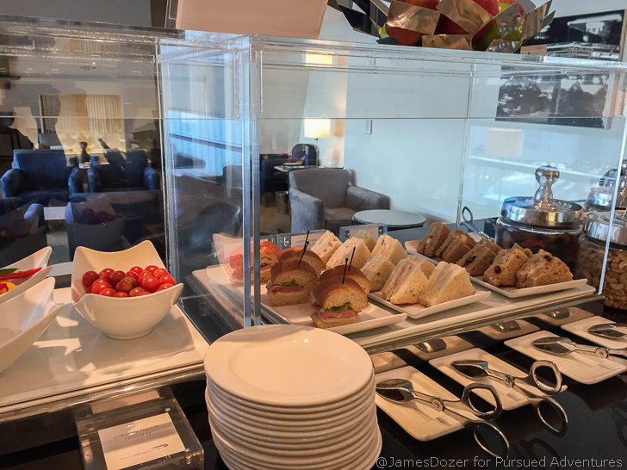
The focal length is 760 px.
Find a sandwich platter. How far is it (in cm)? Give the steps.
Location: (505, 288)
Edges: (405, 247), (582, 285)
Apparent size = √((582 − 405)² + (285 − 247)²) = 181 px
True size ≈ 28.4 cm
Distance from the camera = focal length × true size ÷ apparent size = 760 × 28.4 ÷ 181 = 119.2 cm
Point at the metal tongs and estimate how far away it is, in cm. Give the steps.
Location: (449, 406)
Edges: (380, 382), (505, 437)
Apparent size = √((505 − 380)² + (437 − 382)²) = 137 px
True size ≈ 16.7 cm
Distance from the camera = focal length × true size ÷ apparent size = 760 × 16.7 ÷ 137 = 92.6 cm
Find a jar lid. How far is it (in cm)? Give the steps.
Location: (543, 205)
Edges: (503, 203), (581, 207)
Apparent size = √((581 − 503)² + (207 − 203)²) = 78 px
True size ≈ 13.6 cm
Distance from the camera = focal length × true size ÷ apparent size = 760 × 13.6 ÷ 78 = 132.5 cm
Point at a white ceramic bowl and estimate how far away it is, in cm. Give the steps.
Location: (115, 307)
Edges: (74, 262), (161, 319)
Apparent size = √((161 − 74)² + (319 − 262)²) = 104 px
True size ≈ 13.0 cm
Distance from the camera = focal length × true size ÷ apparent size = 760 × 13.0 ÷ 104 = 95.0 cm
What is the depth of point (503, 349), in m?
1.116
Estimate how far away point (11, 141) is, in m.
0.957
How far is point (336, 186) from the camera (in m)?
1.226
